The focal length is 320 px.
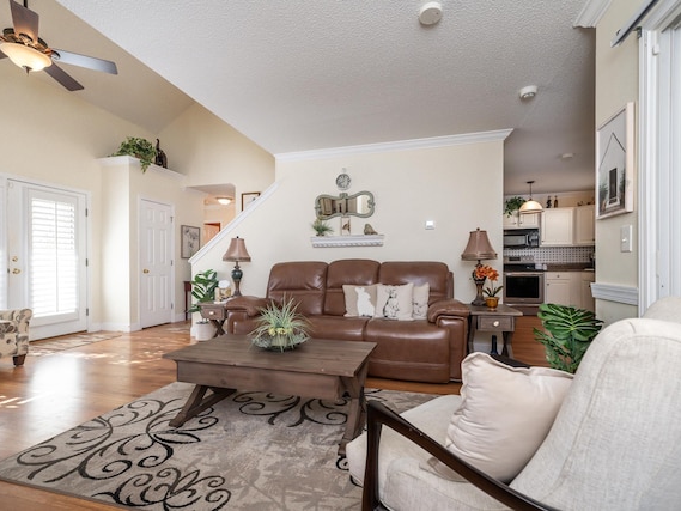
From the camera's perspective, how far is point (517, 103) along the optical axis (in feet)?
9.78

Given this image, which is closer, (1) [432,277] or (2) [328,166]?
(1) [432,277]

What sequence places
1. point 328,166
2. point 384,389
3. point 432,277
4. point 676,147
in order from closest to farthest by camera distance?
point 676,147 < point 384,389 < point 432,277 < point 328,166

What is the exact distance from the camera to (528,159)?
15.7 ft

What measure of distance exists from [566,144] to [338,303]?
11.6 ft

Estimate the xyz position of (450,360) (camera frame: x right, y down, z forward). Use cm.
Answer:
(93, 89, 271)

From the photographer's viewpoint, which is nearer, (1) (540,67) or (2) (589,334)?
(2) (589,334)

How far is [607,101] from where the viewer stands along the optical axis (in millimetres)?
1778

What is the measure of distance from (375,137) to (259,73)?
1634 millimetres

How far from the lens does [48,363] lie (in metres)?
3.27

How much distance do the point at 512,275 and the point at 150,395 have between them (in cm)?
597

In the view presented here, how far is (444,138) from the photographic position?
12.4 ft

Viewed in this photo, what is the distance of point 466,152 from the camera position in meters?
3.77

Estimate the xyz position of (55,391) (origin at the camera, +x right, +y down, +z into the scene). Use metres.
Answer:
(-2.25, 1.08, 2.56)

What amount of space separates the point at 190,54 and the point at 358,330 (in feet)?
8.20

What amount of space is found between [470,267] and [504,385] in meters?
3.18

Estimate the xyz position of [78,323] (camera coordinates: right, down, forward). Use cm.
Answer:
(-373, 97, 462)

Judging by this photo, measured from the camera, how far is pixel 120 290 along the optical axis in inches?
189

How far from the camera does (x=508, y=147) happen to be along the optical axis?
168 inches

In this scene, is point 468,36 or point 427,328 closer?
point 468,36

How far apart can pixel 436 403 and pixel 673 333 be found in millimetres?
1010

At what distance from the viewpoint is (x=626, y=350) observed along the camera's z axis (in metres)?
0.55

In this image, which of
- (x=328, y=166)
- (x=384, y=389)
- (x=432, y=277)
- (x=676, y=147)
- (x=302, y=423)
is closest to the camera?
(x=676, y=147)
